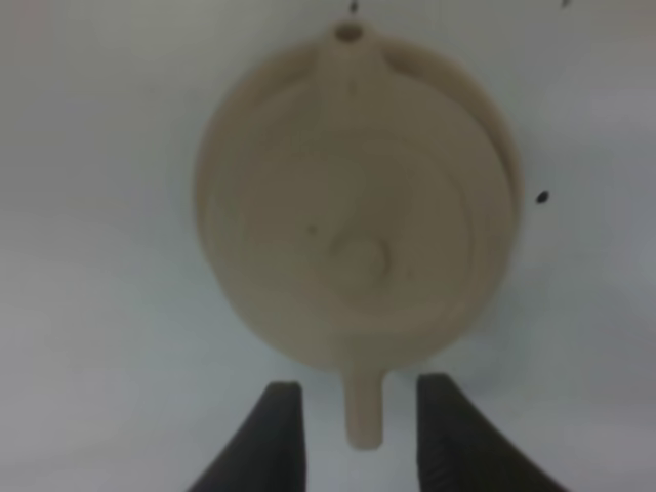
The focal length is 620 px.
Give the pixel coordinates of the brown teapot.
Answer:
(354, 205)

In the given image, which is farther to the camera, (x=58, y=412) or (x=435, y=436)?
(x=58, y=412)

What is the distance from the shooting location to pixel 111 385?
233 millimetres

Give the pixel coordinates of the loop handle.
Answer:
[364,414]

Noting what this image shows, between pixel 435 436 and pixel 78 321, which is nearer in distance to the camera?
pixel 435 436

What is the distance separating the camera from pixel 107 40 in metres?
0.205

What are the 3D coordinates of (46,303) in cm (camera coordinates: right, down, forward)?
(-10.1, 1.9, 22.5)

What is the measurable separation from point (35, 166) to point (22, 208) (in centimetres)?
1.6

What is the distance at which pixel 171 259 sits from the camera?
22.2 cm

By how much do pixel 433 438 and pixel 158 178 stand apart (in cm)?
14.7

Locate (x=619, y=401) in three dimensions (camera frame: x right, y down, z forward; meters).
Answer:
(0.114, 0.058, 0.242)

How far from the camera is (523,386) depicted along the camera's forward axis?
239 millimetres

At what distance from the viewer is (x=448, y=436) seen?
3.64 inches

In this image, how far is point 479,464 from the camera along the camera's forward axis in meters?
0.085

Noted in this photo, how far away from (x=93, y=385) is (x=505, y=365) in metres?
0.156

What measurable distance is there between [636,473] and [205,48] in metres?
0.230

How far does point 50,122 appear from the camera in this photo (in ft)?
0.691

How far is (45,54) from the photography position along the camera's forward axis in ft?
0.675
